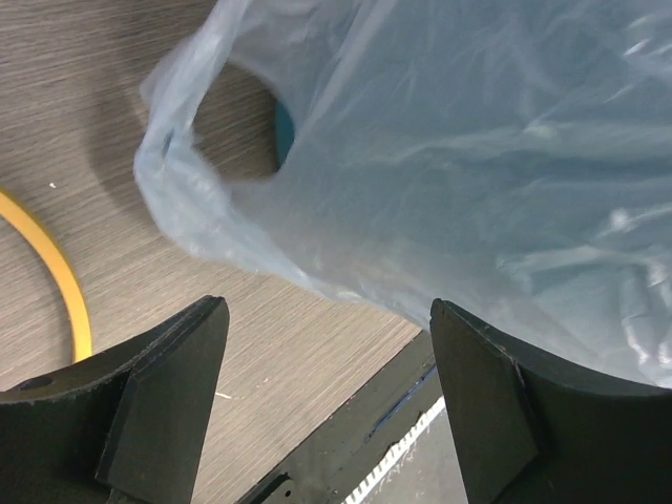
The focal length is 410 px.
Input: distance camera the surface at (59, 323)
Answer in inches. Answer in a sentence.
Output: The distance between the lens and the surface at (59, 323) is 9.6 inches.
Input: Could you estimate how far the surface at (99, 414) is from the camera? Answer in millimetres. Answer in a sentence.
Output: In camera coordinates, the surface at (99, 414) has a depth of 67 millimetres.
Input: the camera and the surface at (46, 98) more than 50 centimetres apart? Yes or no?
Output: No
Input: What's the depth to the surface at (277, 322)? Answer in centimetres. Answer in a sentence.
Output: The depth of the surface at (277, 322) is 34.8 centimetres.
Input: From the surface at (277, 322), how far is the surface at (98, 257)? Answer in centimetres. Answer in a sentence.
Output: The distance of the surface at (277, 322) from the surface at (98, 257) is about 14.7 centimetres.
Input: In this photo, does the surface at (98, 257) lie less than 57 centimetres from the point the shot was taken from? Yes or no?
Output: Yes
